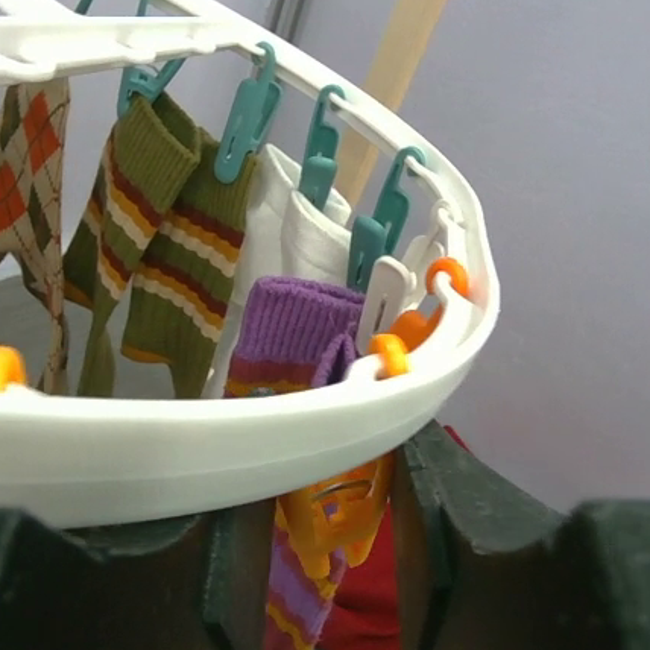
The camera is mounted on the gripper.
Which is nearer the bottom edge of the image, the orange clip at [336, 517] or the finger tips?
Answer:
the orange clip at [336, 517]
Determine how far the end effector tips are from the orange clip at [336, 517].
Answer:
2.7 cm
